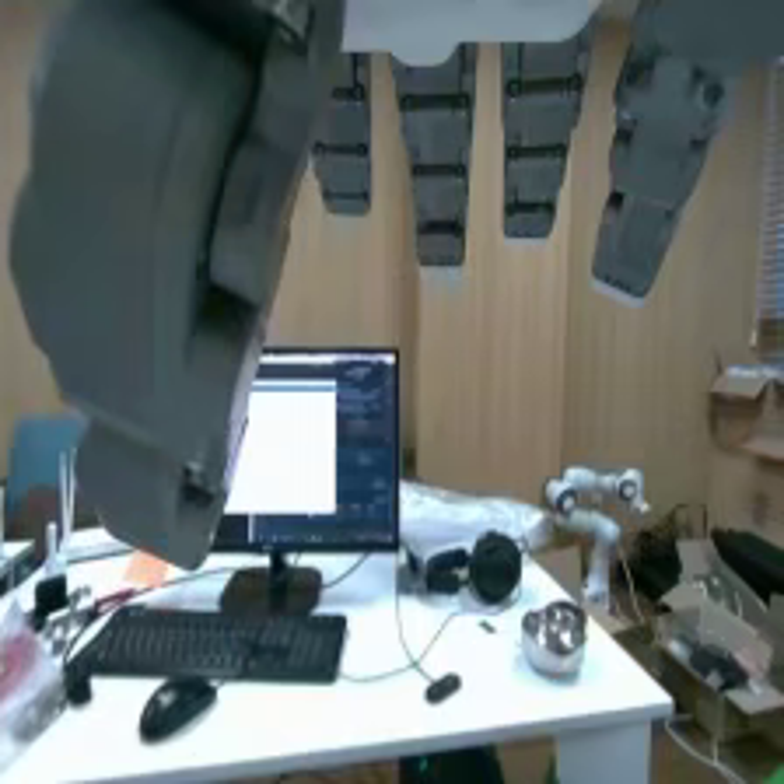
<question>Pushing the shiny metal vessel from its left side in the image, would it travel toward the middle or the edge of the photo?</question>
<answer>the edge</answer>
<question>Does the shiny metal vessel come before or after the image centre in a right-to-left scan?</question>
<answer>before</answer>
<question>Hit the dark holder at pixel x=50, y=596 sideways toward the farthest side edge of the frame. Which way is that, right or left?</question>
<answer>right</answer>
